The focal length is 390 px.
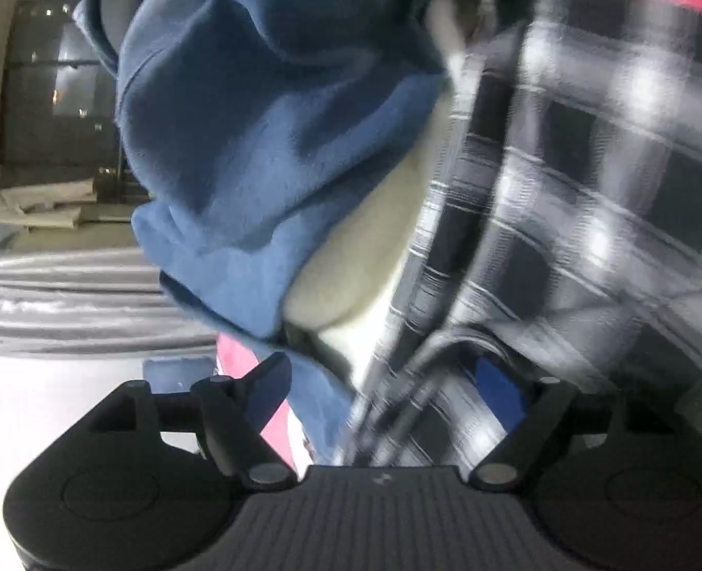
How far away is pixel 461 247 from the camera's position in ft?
0.477

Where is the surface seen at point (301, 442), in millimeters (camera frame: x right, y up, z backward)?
(-49, -147, -341)

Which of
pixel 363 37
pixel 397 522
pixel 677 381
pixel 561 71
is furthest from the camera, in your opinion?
pixel 363 37

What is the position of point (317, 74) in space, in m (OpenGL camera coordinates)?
(-0.015, 0.082, -0.133)

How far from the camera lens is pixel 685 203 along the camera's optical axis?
0.240 feet

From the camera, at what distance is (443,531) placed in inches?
1.81

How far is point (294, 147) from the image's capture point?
0.141 meters

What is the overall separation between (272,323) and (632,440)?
7.17 inches

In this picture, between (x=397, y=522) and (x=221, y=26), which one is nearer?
(x=397, y=522)

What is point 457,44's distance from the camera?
0.438ft

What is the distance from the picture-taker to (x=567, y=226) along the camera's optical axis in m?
0.109

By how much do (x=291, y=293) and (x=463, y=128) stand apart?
0.116 meters

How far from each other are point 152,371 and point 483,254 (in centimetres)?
178.8

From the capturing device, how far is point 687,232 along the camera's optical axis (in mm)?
73

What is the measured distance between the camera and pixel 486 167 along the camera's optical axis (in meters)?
0.132

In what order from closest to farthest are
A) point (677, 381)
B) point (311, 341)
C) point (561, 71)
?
1. point (677, 381)
2. point (561, 71)
3. point (311, 341)

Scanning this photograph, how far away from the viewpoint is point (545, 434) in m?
0.067

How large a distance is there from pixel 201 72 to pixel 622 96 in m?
0.153

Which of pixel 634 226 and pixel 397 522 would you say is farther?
pixel 634 226

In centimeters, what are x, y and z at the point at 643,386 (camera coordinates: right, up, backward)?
(8.4, -2.9, -8.5)

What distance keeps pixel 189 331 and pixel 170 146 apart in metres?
1.603

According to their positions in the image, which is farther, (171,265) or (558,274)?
(171,265)

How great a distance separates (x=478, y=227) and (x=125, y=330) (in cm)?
169.3
